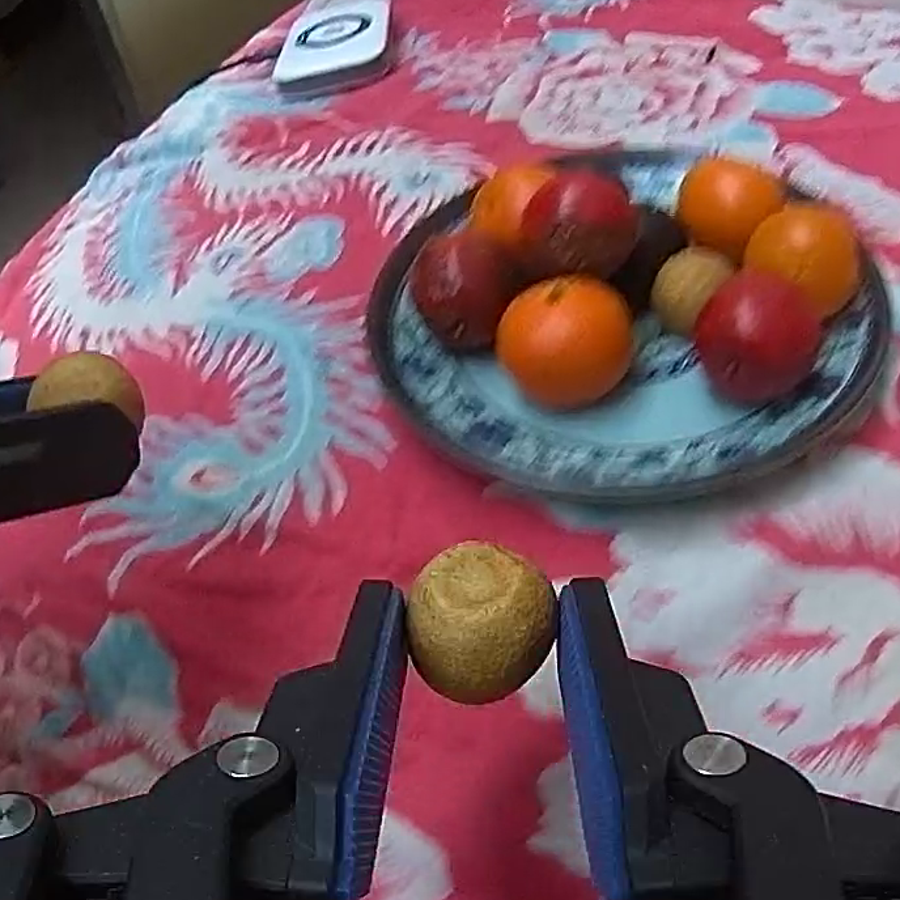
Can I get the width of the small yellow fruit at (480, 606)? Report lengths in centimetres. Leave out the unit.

2.1

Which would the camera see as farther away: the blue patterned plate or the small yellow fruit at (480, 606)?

blue patterned plate

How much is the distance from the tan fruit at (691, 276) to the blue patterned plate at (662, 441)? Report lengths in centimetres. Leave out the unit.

4.6

